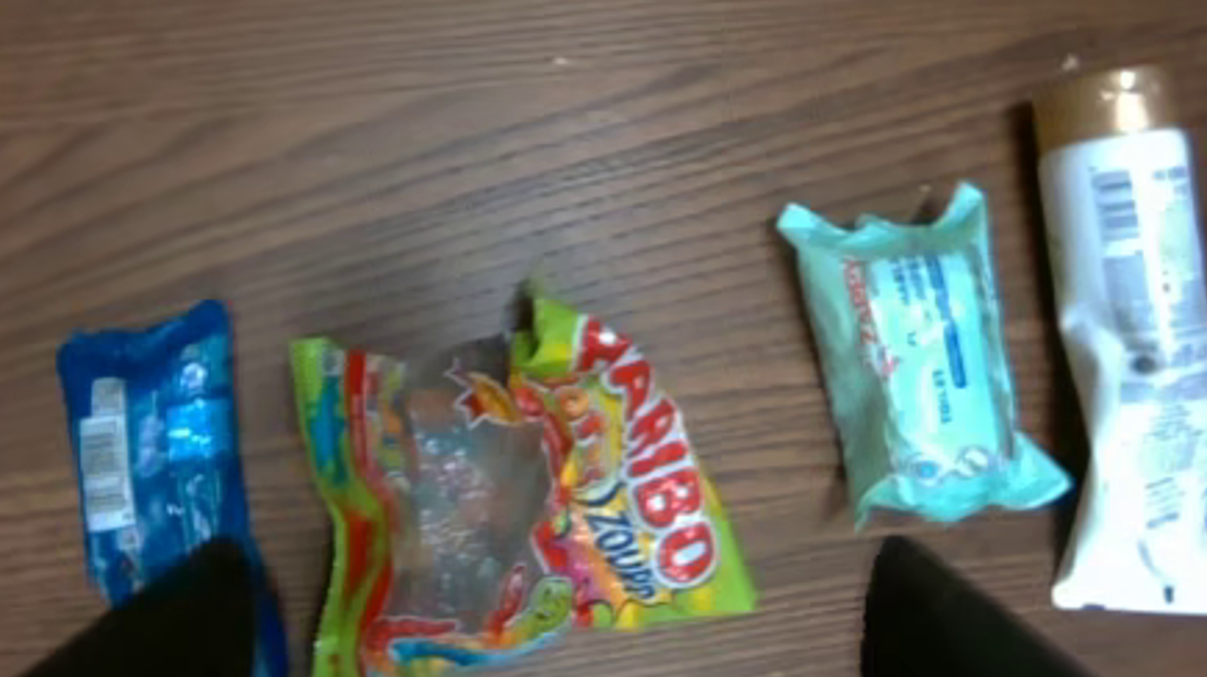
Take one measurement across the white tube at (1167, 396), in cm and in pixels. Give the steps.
Real span ≈ 20.4 cm
Opposite edges: (1157, 70), (1174, 611)
Span in the image = √((1174 − 1157)² + (611 − 70)²) = 541 px
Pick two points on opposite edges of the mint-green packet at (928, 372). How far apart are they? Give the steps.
Real span ≈ 10.8 cm
Opposite edges: (889, 223), (966, 515)
Span in the image = √((966 − 889)² + (515 − 223)²) = 302 px
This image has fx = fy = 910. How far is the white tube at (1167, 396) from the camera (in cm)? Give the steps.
Depth = focal length × real span ÷ span in the image = 910 × 20.4 ÷ 541 = 34.3 cm
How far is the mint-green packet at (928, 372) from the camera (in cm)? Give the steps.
Depth = focal length × real span ÷ span in the image = 910 × 10.8 ÷ 302 = 32.5 cm
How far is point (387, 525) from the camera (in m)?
0.28
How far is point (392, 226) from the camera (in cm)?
33.7
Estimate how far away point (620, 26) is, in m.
0.35
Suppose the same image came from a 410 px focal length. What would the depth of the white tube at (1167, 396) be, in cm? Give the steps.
Depth = focal length × real span ÷ span in the image = 410 × 20.4 ÷ 541 = 15.5 cm
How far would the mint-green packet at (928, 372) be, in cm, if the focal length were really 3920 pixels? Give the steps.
Depth = focal length × real span ÷ span in the image = 3920 × 10.8 ÷ 302 = 140.2 cm
